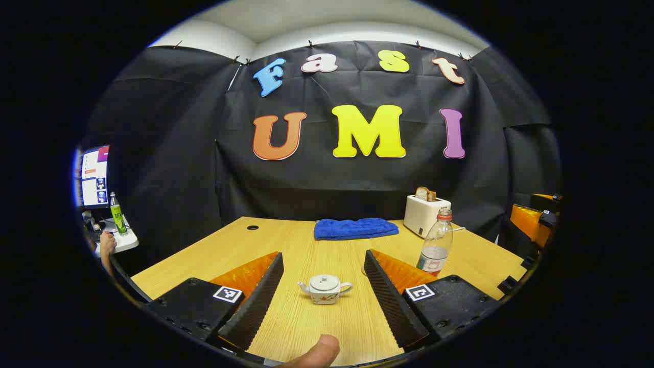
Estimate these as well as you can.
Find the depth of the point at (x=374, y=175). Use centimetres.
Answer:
71.6 centimetres
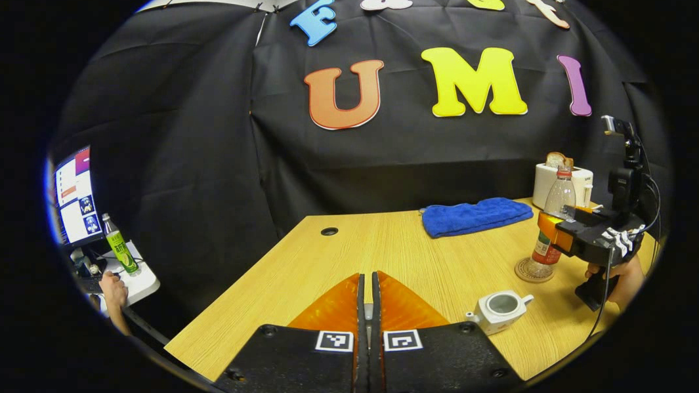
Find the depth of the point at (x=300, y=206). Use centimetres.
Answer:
83.7 centimetres
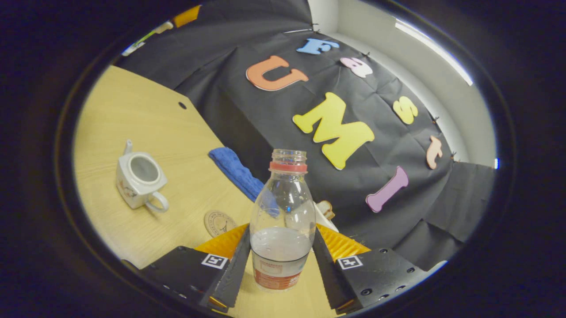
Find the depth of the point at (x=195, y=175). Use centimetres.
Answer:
33.0 centimetres
